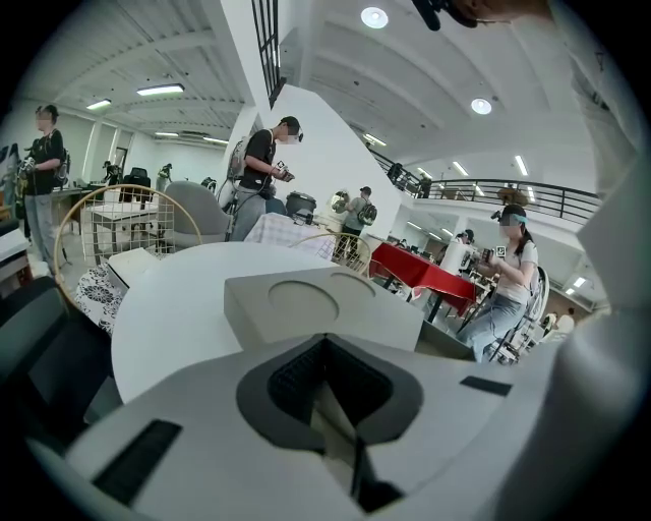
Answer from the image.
Pixel column 312, row 176: less than 78 in from camera?
(A) Yes
(B) No
-> B
Work out how far pixel column 328, row 143 is from the camera's viewpoint.
(A) 121.7 in
(B) 83.6 in
-> A
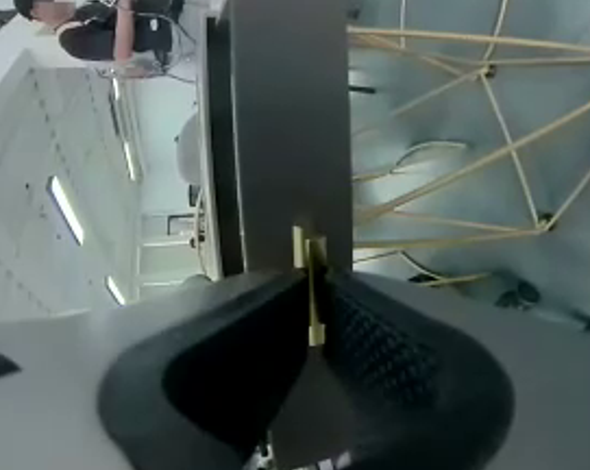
Pixel column 51, row 275: less than 290 in from camera?
(A) Yes
(B) No
-> A
Work out how far pixel column 62, row 92 is from the camera's viewpoint.
(A) 137.8 in
(B) 90.0 in
-> A
